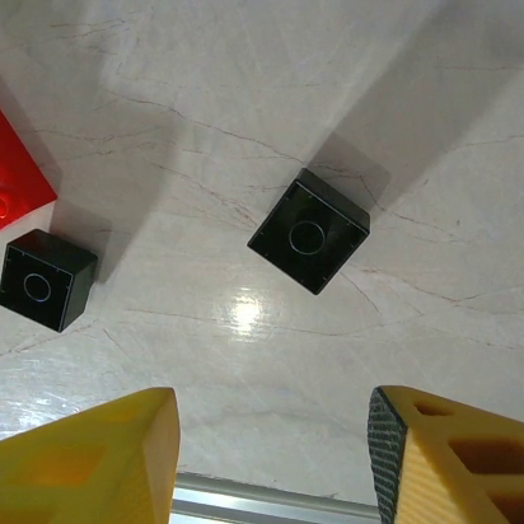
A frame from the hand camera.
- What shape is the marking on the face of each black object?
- A circle
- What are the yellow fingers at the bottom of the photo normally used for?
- They are used for gripping and picking up objects.
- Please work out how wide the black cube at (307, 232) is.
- 1.2 inches.
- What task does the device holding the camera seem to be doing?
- It seems to be getting ready to pick up a small block from the surface.
